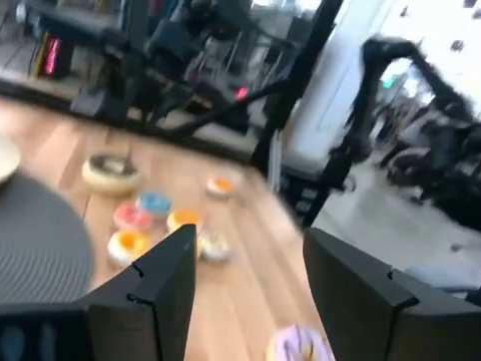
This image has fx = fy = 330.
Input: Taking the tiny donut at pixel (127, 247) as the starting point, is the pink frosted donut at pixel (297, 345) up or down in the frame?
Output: Down
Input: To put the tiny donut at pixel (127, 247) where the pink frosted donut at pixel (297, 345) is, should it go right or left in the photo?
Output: Right
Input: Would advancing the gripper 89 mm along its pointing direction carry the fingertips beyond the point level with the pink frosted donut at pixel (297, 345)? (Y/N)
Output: N
